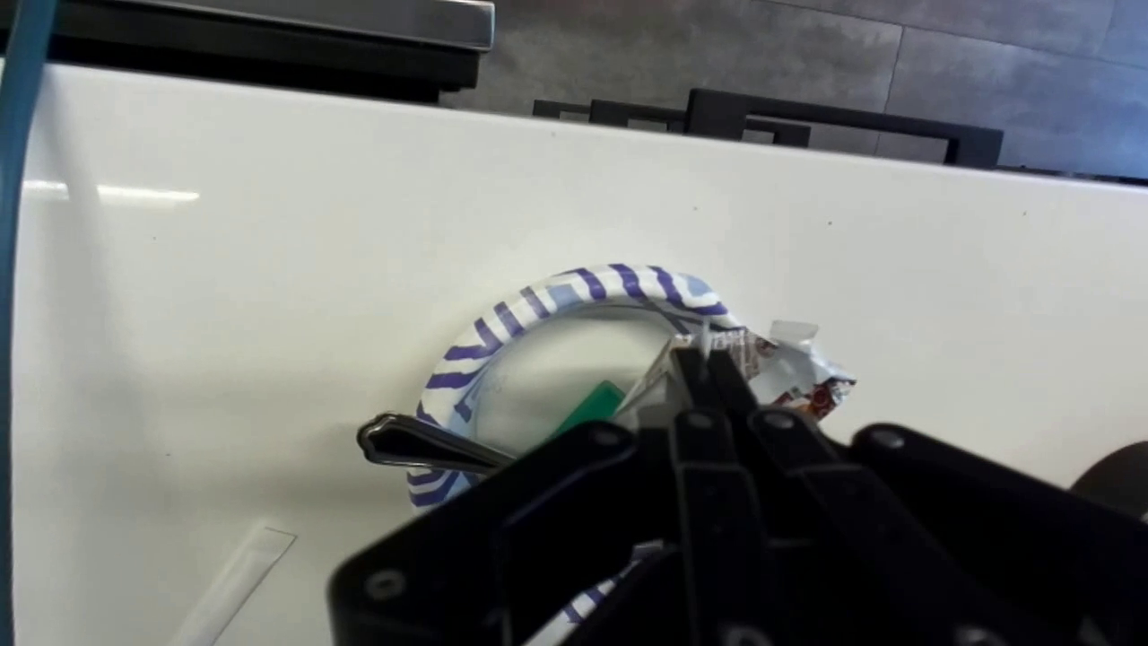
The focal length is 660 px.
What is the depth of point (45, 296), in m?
0.223
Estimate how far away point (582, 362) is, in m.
0.271
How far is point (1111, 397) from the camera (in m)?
0.339
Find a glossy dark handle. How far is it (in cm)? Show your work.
Location: (421, 444)
Edges: (356, 435), (499, 451)
Apparent size = sqrt((499 - 356)^2 + (451 - 435)^2) = 144 px
Physical size ≈ 4.8 cm
Depth = focal length * physical size / apparent size = 660 * 4.8 / 144 = 22.0 cm
